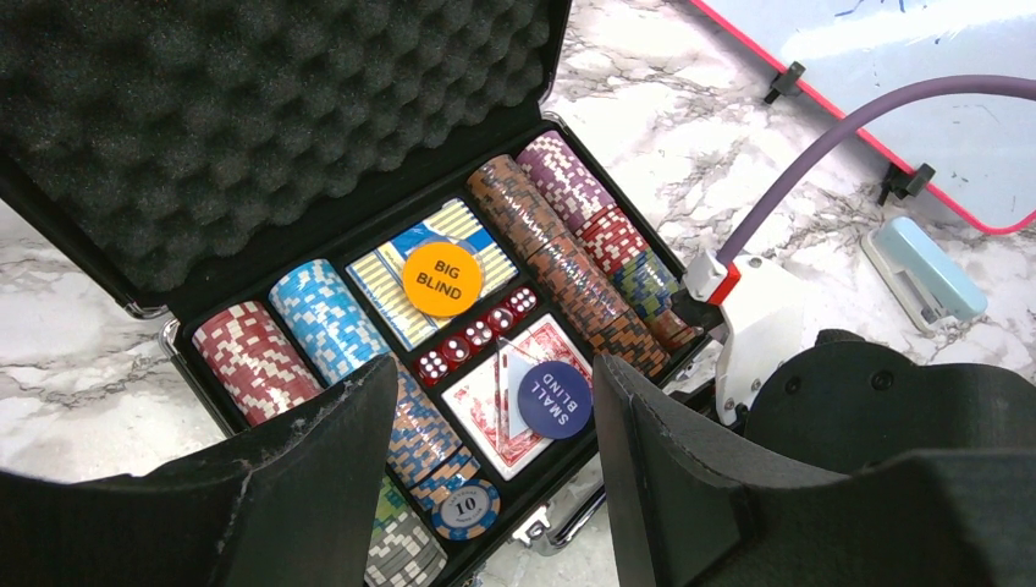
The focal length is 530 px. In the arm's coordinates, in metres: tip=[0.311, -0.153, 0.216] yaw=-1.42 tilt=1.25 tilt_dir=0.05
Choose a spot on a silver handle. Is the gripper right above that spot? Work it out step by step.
Silver handle: at (541, 538)
Where the gripper would land: (427, 433)
Offset right in the picture ≈ 0.079 m
Offset up in the picture ≈ -0.058 m
Picture right, in the arm's axes = (cos(yaw), sin(yaw)) = (cos(-1.42), sin(-1.42)) = (0.150, -0.989)
Picture up, in the arm's axes = (-sin(yaw), cos(yaw)) = (0.989, 0.150)
Move = offset right × picture right + offset up × picture up = 0.079 × (0.150, -0.989) + (-0.058) × (0.989, 0.150) = (-0.046, -0.087) m
Goal = tip + move = (0.311, -0.153) + (-0.046, -0.087) = (0.265, -0.240) m
Length of the move = √((-0.046)² + (-0.087)²) = 0.098 m
Lined up (within 0.02 m)? 0.098 ≥ 0.02, so no
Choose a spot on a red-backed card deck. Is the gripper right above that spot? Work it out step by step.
Red-backed card deck: at (480, 398)
Where the gripper would land: (427, 433)
Offset right in the picture ≈ 0.034 m
Offset up in the picture ≈ 0.024 m
Picture right, in the arm's axes = (cos(yaw), sin(yaw)) = (cos(-1.42), sin(-1.42)) = (0.150, -0.989)
Picture up, in the arm's axes = (-sin(yaw), cos(yaw)) = (0.989, 0.150)
Move = offset right × picture right + offset up × picture up = 0.034 × (0.150, -0.989) + 0.024 × (0.989, 0.150) = (0.029, -0.030) m
Goal = tip + move = (0.311, -0.153) + (0.029, -0.030) = (0.340, -0.183) m
Length of the move = √(0.029² + (-0.030)²) = 0.042 m
Lined up (within 0.02 m)? 0.042 ≥ 0.02, so no
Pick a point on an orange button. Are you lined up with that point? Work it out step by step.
Orange button: at (440, 269)
Where the gripper would land: (427, 433)
Offset right in the picture ≈ 0.004 m
Offset up in the picture ≈ 0.099 m
Picture right, in the arm's axes = (cos(yaw), sin(yaw)) = (cos(-1.42), sin(-1.42)) = (0.150, -0.989)
Picture up, in the arm's axes = (-sin(yaw), cos(yaw)) = (0.989, 0.150)
Move = offset right × picture right + offset up × picture up = 0.004 × (0.150, -0.989) + 0.099 × (0.989, 0.150) = (0.099, 0.011) m
Goal = tip + move = (0.311, -0.153) + (0.099, 0.011) = (0.410, -0.142) m
Length of the move = √(0.099² + 0.011²) = 0.100 m
Lined up (within 0.02 m)? 0.100 ≥ 0.02, so no
